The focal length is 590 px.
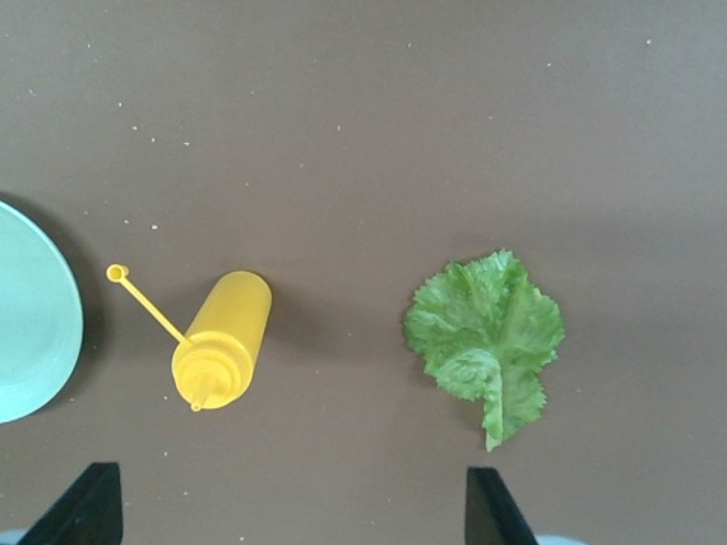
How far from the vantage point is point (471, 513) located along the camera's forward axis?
0.471 ft

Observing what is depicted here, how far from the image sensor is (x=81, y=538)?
4.89 inches

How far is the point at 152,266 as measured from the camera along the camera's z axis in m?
0.467

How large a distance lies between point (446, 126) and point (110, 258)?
286 mm

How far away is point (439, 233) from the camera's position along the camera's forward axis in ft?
1.532

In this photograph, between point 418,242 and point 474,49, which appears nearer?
point 474,49

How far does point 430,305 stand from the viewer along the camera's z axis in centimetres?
47.5

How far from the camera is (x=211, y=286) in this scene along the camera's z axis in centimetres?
47.3

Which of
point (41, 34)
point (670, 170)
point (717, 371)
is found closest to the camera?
point (41, 34)

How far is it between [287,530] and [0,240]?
1.154 feet

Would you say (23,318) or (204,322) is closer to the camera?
(204,322)

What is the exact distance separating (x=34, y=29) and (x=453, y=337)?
1.299 feet

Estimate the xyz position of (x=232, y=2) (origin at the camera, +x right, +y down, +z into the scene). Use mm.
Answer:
(-95, -196, 418)

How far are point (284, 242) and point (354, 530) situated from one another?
275 mm

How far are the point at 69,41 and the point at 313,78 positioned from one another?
0.183 m

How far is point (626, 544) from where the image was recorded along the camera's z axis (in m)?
0.547

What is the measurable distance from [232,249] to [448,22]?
237mm

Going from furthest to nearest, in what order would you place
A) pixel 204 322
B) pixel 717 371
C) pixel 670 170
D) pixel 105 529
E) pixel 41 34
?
pixel 717 371
pixel 670 170
pixel 41 34
pixel 204 322
pixel 105 529

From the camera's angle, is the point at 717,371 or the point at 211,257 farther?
the point at 717,371

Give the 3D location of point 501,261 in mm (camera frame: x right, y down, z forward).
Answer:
(107, -8, 463)

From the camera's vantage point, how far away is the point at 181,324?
481 mm

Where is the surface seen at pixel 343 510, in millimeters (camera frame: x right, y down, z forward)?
(-18, 215, 531)

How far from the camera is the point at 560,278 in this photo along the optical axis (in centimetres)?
47.9
